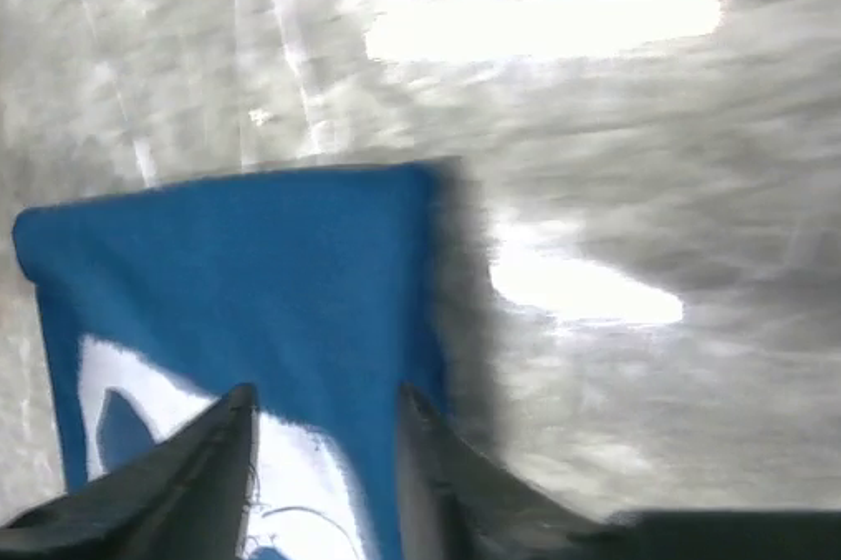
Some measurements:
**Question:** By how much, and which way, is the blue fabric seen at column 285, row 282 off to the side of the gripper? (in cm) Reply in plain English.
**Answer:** The left/right displacement of the blue fabric relative to the tool tip is 1.6 cm left.

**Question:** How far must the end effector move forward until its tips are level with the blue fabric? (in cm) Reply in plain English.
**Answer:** Moving straight along its axis, the tool tip reaches the level of the blue fabric after 6.4 cm.

